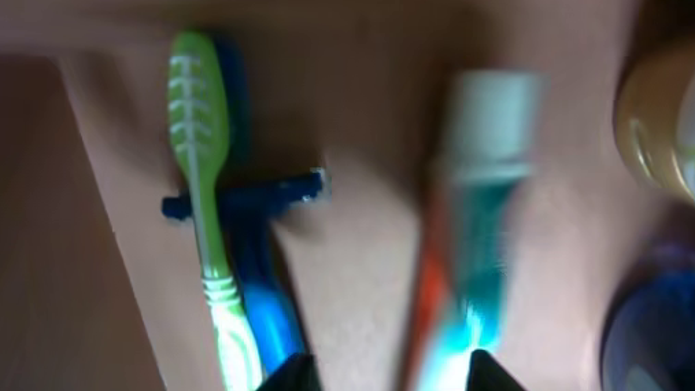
Is distance camera to the surface at 300,163 smaller than 240 millimetres? Yes
Along the viewing direction, how far away is the surface at 381,325? Roughly is fine. Don't use digits. One hundred thirty-one millimetres
Compute the depth of the surface at 650,224 in camera coordinates. Roughly is fine. Don't use digits. One hundred twenty-one millimetres
